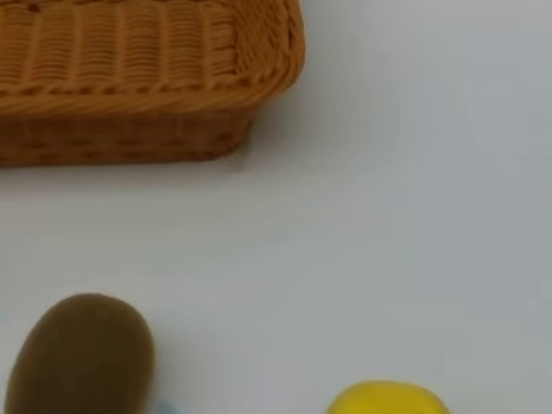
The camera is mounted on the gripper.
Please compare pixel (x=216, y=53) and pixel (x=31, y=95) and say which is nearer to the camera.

Pixel (x=31, y=95).

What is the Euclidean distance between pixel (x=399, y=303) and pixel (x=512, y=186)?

109 mm.

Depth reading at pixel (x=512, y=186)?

549 mm.

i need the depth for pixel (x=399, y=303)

487 mm.

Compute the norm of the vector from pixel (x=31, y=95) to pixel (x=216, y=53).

164 mm.

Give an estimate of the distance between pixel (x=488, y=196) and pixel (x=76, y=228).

217 mm.

